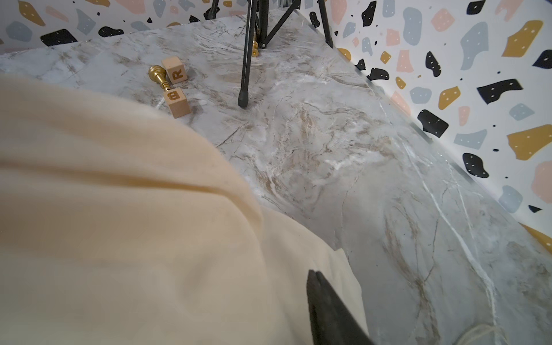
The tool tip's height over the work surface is 0.150 metres.
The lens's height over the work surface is 0.257 metres.
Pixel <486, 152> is 0.026 metres above the work surface.
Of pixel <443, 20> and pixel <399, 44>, pixel <399, 44> is lower.
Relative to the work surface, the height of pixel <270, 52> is 0.000 metres.
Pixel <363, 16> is 0.070 metres above the work surface.
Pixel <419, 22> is 0.108 metres above the work surface.
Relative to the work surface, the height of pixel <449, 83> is 0.068 metres.
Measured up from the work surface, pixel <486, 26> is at 0.142 metres.
